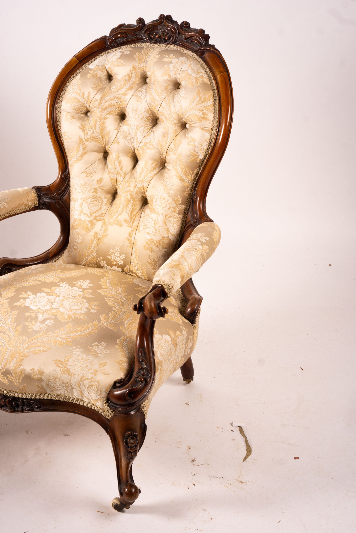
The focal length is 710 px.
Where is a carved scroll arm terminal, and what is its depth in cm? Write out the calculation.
Pixel: (143, 354)
Endpoints: (124, 412), (159, 285)
Apparent span = sqrt((159 - 124)**2 + (412 - 285)**2) = 132 px
Physical span ~ 28.9 cm
Depth = focal length * physical span / apparent span = 710 * 28.9 / 132 = 155.4 cm
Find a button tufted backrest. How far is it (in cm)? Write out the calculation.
Pixel: (134, 153)
Endpoints: (113, 268), (155, 46)
Apparent span = sqrt((155 - 113)**2 + (268 - 46)**2) = 226 px
Physical span ~ 62.2 cm
Depth = focal length * physical span / apparent span = 710 * 62.2 / 226 = 195.4 cm
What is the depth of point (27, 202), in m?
2.002
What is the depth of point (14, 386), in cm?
159.9
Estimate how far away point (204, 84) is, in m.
1.859
